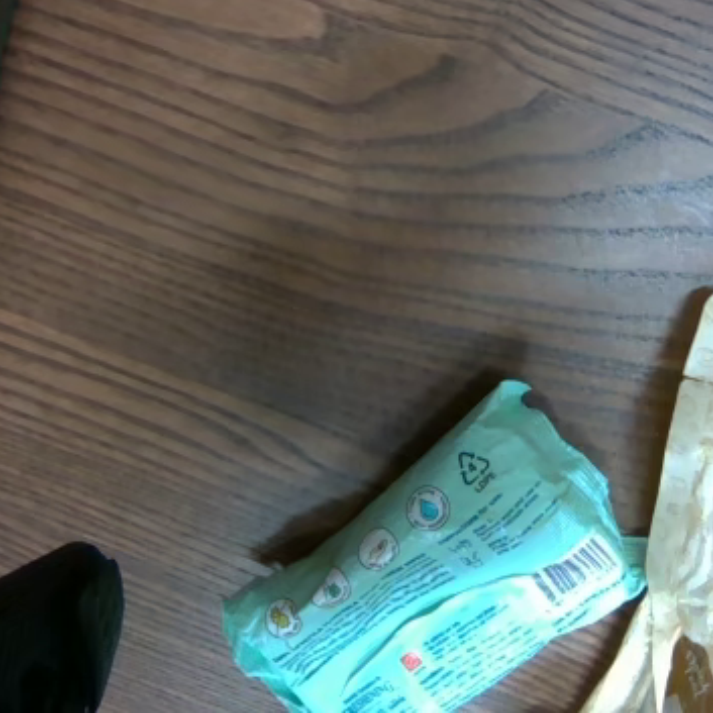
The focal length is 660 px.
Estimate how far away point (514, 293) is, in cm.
20.2
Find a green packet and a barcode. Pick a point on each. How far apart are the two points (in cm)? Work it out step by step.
Green packet: at (483, 562), depth ≈ 19.5 cm
Barcode: at (590, 562), depth ≈ 19.6 cm
Offset across the image ≈ 3.2 cm
Depth offset = 19.6 - 19.5 = 0.1 cm
Total distance = sqrt(offset across the image^2 + depth offset^2) = sqrt(3.2^2 + 0.1^2) = 3.2 cm
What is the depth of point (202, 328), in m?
0.214
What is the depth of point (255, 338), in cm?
21.3
